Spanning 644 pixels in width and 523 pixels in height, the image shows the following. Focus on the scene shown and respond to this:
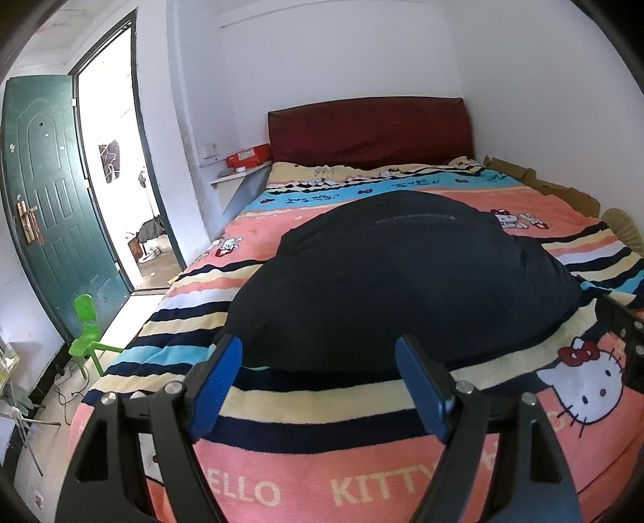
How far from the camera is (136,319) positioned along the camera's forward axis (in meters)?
1.362

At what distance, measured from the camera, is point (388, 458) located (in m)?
0.175

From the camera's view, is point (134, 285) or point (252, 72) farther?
point (134, 285)

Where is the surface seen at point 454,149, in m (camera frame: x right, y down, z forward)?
(0.980, -0.884, 1.436)

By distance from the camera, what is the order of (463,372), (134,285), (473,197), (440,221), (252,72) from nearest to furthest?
(463,372) → (440,221) → (473,197) → (252,72) → (134,285)

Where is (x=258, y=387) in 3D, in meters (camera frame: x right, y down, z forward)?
(-0.077, 0.145, 0.280)

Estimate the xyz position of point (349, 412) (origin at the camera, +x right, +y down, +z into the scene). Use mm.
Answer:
(33, 151, 234)

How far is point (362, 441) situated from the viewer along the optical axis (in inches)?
7.75

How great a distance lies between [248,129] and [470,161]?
1663 millimetres

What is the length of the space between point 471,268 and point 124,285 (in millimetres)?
2254

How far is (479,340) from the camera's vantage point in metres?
0.240

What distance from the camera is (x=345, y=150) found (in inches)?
60.59

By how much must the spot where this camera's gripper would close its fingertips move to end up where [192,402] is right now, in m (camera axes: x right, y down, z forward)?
(-0.041, 0.008, -0.065)

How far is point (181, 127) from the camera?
1018 millimetres

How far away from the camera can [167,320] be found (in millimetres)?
466

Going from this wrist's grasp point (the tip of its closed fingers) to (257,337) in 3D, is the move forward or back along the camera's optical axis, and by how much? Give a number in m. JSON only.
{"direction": "forward", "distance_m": 0.129}

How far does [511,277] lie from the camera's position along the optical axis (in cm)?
24.3

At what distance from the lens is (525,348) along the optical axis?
24.1 centimetres

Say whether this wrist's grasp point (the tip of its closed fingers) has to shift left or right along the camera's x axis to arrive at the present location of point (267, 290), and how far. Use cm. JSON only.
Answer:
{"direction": "left", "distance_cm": 6.3}

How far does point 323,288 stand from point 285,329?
0.063 meters

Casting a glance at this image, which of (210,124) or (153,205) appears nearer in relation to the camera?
(210,124)

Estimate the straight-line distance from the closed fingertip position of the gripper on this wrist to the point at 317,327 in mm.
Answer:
133

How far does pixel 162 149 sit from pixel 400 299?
1.443 meters

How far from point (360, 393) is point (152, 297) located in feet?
6.174

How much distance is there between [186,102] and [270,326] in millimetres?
1436

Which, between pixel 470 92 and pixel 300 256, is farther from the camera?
pixel 470 92

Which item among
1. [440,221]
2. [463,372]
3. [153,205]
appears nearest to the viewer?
[463,372]
